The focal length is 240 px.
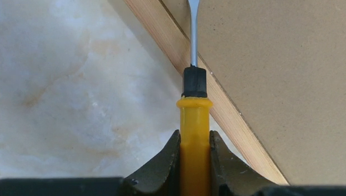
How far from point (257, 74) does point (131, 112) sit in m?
0.09

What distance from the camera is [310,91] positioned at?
16.1 cm

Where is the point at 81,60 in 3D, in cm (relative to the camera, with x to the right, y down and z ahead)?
(-5.6, -2.3, 15.5)

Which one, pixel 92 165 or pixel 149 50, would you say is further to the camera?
pixel 92 165

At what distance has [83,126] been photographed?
16.7 cm

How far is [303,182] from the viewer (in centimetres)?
18.3

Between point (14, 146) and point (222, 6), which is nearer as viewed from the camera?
point (222, 6)

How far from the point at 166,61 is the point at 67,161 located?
99 mm

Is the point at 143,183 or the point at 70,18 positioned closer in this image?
the point at 143,183

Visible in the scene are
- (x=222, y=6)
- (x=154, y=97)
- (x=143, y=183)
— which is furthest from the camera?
(x=154, y=97)

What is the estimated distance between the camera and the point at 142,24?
14.9cm

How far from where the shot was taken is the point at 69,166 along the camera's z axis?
6.89 inches

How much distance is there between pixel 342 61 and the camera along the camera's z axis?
156 millimetres

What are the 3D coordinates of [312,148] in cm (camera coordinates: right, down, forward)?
(10.8, 3.9, 17.4)

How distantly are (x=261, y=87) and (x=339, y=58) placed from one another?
2.30 inches

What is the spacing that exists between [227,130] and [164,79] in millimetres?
57

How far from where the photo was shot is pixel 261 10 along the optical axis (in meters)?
0.14

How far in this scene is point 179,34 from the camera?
0.482 feet

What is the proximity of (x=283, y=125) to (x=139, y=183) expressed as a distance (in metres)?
0.13

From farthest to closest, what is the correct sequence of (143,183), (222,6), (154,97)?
(154,97) > (222,6) > (143,183)

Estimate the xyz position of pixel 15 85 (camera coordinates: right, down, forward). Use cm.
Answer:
(-9.6, -0.8, 15.7)

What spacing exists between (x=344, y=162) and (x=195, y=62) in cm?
15.2

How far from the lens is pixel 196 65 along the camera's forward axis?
5.41 inches
